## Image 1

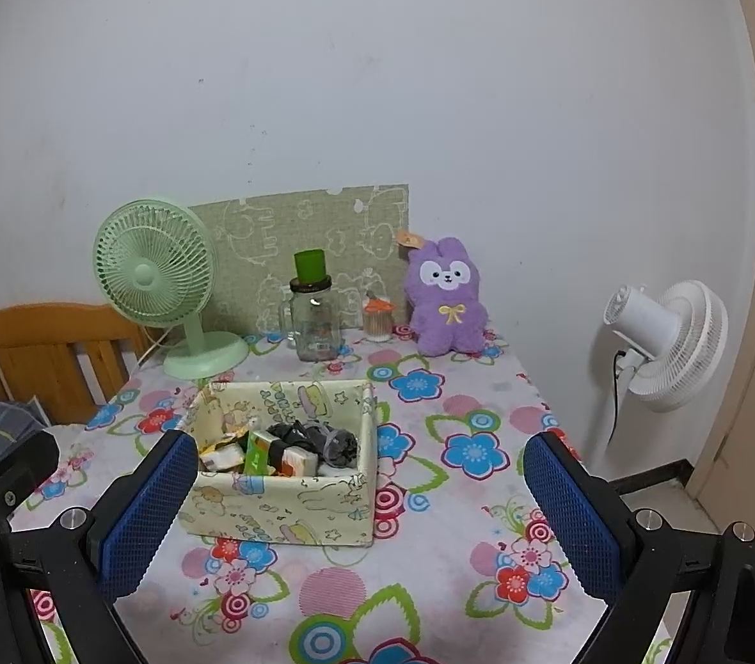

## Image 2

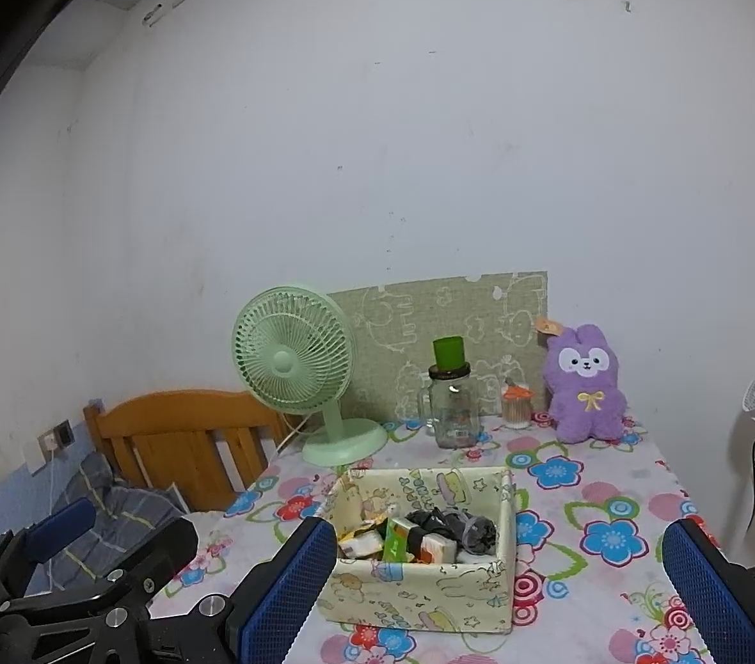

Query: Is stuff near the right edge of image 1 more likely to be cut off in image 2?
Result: yes
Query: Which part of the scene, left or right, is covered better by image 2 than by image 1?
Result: left
